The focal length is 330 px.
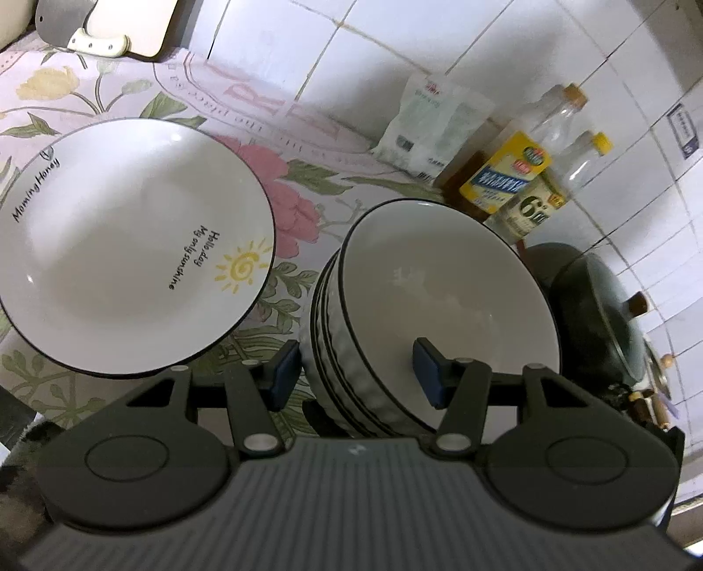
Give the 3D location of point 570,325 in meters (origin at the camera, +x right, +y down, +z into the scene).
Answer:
(0.329, 0.081, 0.420)

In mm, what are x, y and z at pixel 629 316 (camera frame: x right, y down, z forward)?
(464, 74, 407)

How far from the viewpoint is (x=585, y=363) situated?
397 mm

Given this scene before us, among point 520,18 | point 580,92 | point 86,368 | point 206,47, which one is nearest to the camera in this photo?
point 86,368

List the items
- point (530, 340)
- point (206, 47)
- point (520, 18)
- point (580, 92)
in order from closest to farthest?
point (530, 340) < point (520, 18) < point (580, 92) < point (206, 47)

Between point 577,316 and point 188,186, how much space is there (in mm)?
519

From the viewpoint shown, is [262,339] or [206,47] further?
[206,47]

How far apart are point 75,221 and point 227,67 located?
32.7 cm

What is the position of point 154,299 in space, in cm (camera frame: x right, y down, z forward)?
(-12.3, 1.7, 17.5)

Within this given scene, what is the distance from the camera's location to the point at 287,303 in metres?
0.255

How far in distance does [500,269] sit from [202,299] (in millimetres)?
177

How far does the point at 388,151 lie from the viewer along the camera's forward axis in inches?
16.45

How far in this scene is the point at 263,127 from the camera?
350 millimetres

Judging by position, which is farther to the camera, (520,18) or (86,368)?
(520,18)

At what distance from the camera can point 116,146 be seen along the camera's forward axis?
0.196m

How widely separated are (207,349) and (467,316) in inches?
5.52

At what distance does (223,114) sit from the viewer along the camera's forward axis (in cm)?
32.8

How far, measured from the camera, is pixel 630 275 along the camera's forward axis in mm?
586

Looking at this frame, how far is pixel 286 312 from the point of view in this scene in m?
0.250

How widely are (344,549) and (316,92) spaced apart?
0.476 meters

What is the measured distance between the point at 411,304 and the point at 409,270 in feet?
0.058

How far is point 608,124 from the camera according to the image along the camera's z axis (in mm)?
353
